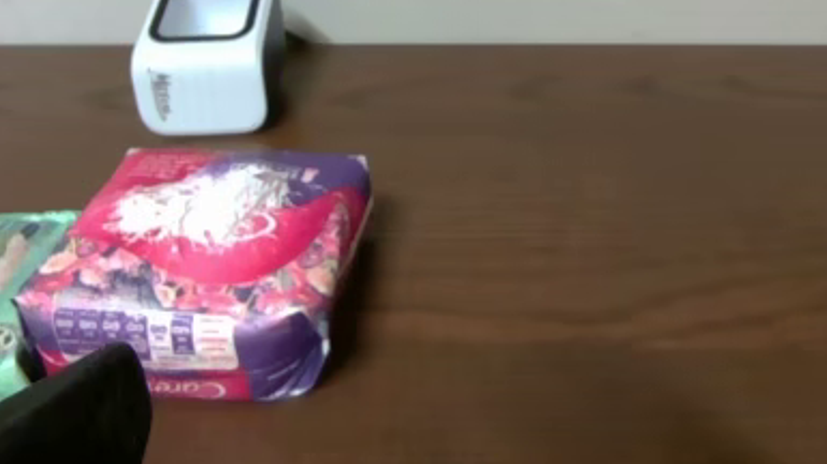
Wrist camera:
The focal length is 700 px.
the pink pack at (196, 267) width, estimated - 4.8 inches
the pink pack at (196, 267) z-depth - 11.0 inches
